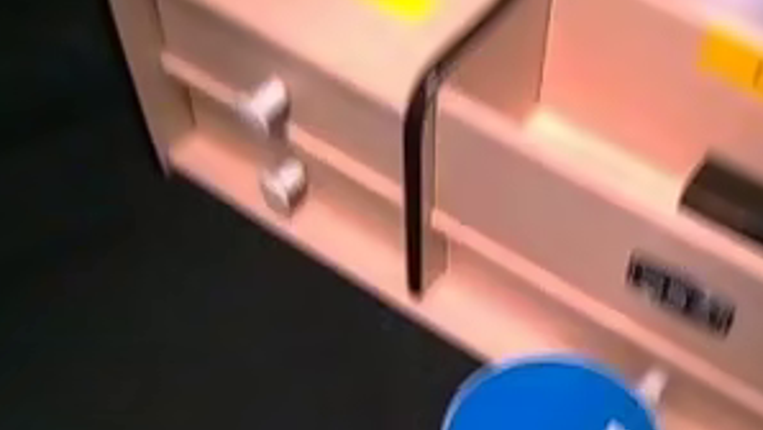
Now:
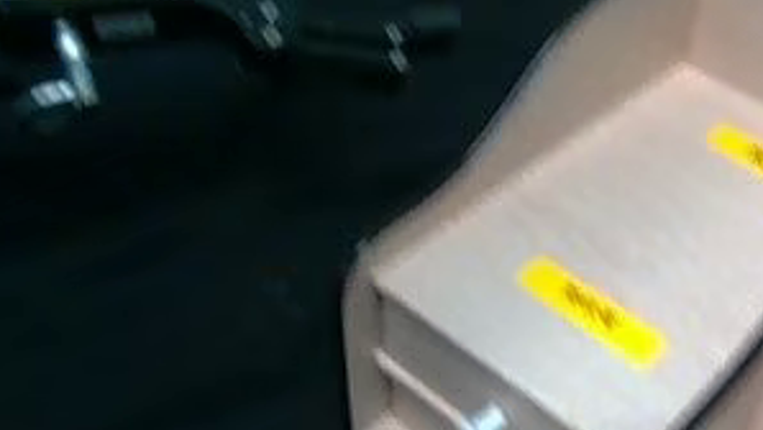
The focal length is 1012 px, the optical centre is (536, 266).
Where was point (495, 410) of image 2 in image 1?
[275, 83]
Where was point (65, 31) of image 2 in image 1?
out of view
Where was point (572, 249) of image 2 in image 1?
out of view
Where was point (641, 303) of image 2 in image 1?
out of view
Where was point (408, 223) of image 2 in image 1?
out of view
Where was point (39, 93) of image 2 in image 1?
out of view
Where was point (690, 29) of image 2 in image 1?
out of view
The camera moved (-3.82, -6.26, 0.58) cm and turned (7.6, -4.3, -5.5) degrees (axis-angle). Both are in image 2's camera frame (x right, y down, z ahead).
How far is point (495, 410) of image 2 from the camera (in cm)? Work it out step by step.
Same point in image 1: (275, 83)
Lens distortion: small
Corrected for the turn = (275, 83) rotated by (-7.6, 4.3, 5.5) degrees = (370, 201)
Shift in y = 201 - 410 = -209 px
Pixels from centre = 201 - 266 = -65 px
Depth = (focal length * move down - pixels from centre * move ahead) / shift = (1012 * (-6.26) - (-65) * 0.58) / (-209) = (-6335.12 - (-37.7)) / (-209) = -6297.42 / (-209) = 30.1 cm
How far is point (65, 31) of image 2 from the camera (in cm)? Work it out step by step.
Same point in image 1: out of view, so can't triangulate
Depth by eye ≈ 31.0 cm
